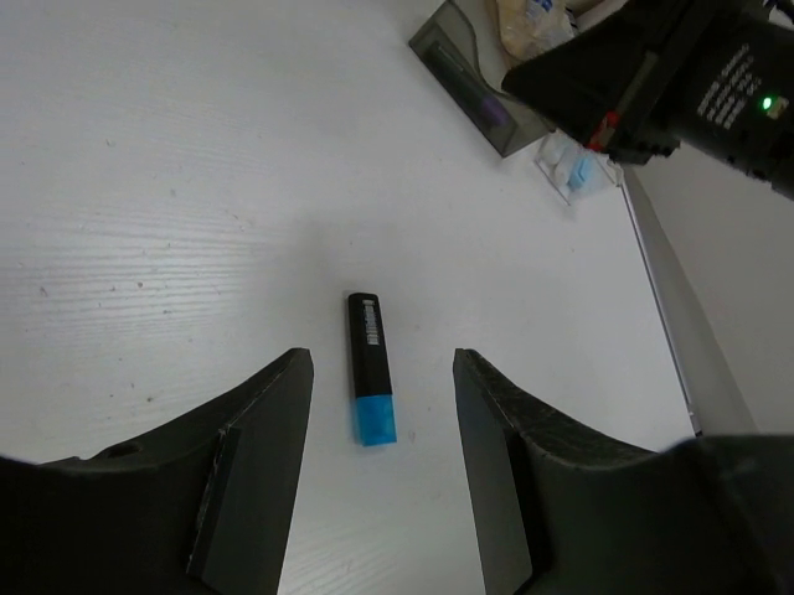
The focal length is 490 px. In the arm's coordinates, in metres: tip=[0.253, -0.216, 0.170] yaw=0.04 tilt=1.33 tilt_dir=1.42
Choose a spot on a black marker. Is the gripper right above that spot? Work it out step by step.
Black marker: pixel (367, 341)
Spot straight below the gripper: (214, 420)
Gap right in the image ~ 0.091 m
Gap up in the image ~ 0.059 m
Image right, in the arm's axes = (cos(yaw), sin(yaw)) = (cos(0.04), sin(0.04)) = (0.999, 0.040)
Image up, in the arm's axes = (-sin(yaw), cos(yaw)) = (-0.040, 0.999)
Move = gap right * image right + gap up * image up = 0.091 * (0.999, 0.040) + 0.059 * (-0.040, 0.999) = (0.089, 0.063) m
Target = tip + move = (0.253, -0.216) + (0.089, 0.063) = (0.342, -0.153) m
Distance to move = sqrt(0.089**2 + 0.063**2) = 0.109 m
Lined up (within 0.02 m)? 0.109 >= 0.02, so no
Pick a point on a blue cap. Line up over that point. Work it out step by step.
Blue cap: pixel (374, 409)
Spot straight below the gripper: (214, 420)
Gap right in the image ~ 0.099 m
Gap up in the image ~ 0.014 m
Image right, in the arm's axes = (cos(yaw), sin(yaw)) = (cos(0.04), sin(0.04)) = (0.999, 0.040)
Image up, in the arm's axes = (-sin(yaw), cos(yaw)) = (-0.040, 0.999)
Move = gap right * image right + gap up * image up = 0.099 * (0.999, 0.040) + 0.014 * (-0.040, 0.999) = (0.098, 0.018) m
Target = tip + move = (0.253, -0.216) + (0.098, 0.018) = (0.351, -0.198) m
Distance to move = sqrt(0.098**2 + 0.018**2) = 0.100 m
Lined up already (within 0.02 m)? 0.100 >= 0.02, so no
